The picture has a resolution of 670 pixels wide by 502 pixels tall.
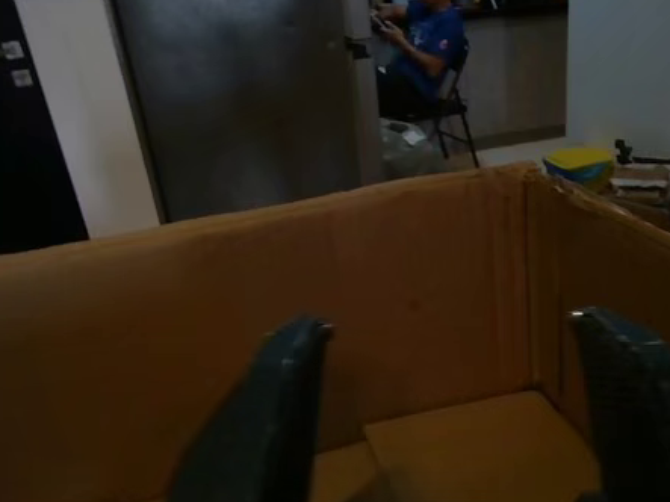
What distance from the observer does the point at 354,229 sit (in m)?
0.49

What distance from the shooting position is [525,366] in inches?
21.42

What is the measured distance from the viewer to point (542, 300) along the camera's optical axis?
0.50 metres

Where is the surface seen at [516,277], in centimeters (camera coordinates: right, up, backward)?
(15.5, -2.3, -51.6)

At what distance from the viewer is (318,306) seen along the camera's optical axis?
0.51 m

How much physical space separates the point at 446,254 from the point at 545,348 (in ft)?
0.38

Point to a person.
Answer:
(422, 34)

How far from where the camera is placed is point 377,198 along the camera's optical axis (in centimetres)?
49.2

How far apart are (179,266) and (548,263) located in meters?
0.29

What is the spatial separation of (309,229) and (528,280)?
190 mm

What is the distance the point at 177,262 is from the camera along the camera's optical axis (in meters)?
0.48

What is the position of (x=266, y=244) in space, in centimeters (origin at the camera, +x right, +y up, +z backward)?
(-5.2, 0.5, -48.4)

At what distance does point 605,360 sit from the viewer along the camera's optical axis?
3.64 inches

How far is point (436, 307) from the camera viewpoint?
525mm

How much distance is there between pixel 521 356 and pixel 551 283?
0.305 feet
